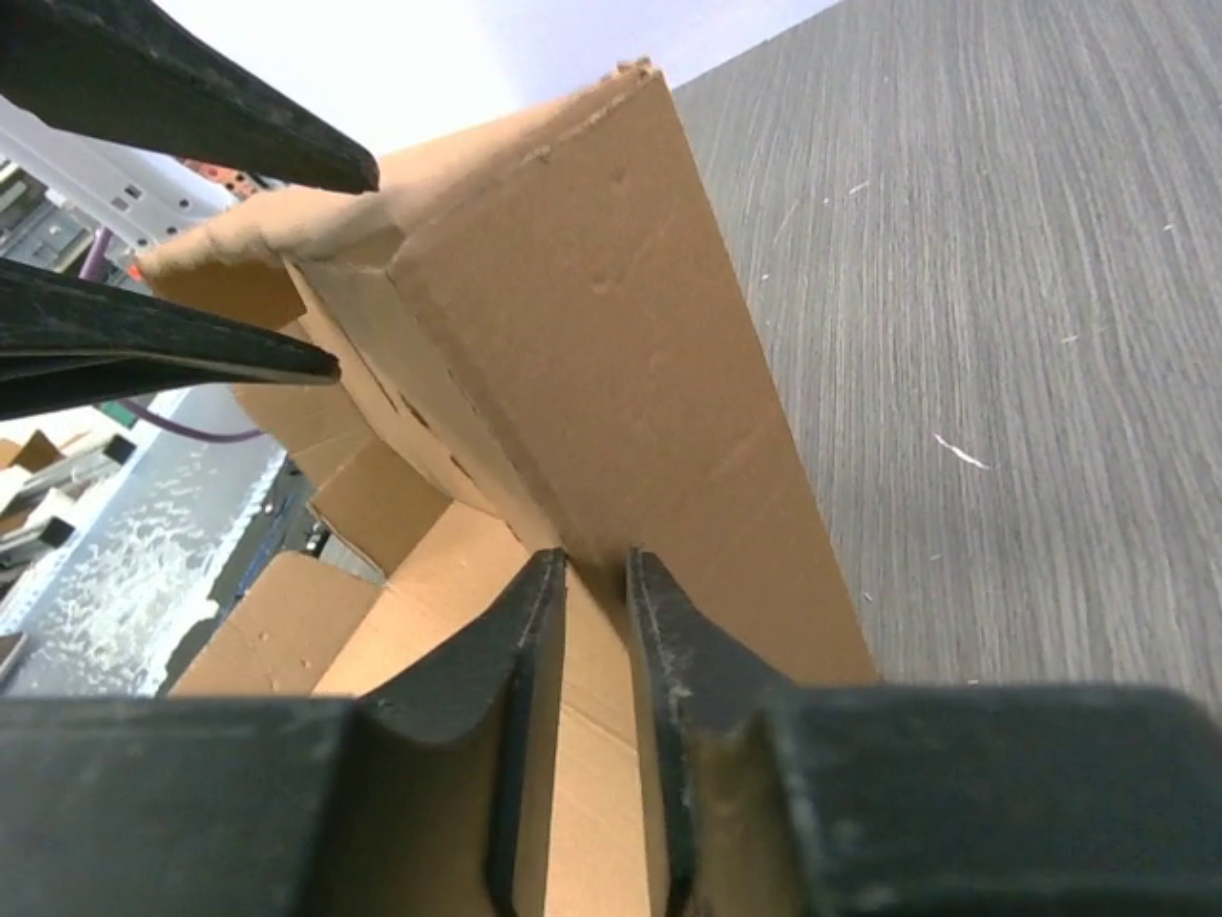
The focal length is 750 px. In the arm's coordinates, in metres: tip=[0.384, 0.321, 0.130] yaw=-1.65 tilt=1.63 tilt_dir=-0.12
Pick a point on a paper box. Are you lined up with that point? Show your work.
Paper box: at (527, 310)
Where the gripper would land if lowered straight down: (589, 557)
Offset right in the picture ≈ 0.015 m (measured in the arm's xy plane; from this camera angle, the point appears left of the landing spot)
Offset up in the picture ≈ 0.013 m
Picture right, in the arm's axes = (cos(yaw), sin(yaw)) = (cos(-1.65), sin(-1.65)) = (-0.079, -0.997)
Picture up, in the arm's axes = (-sin(yaw), cos(yaw)) = (0.997, -0.079)
Move = offset right * picture right + offset up * picture up = 0.015 * (-0.079, -0.997) + 0.013 * (0.997, -0.079) = (0.012, -0.016) m
New position = tip + move = (0.384, 0.321) + (0.012, -0.016) = (0.396, 0.305) m
Length of the move = sqrt(0.012^2 + (-0.016)^2) = 0.02000 m
Lined up (within 0.02 m)? 0.02000 >= 0.02, so no
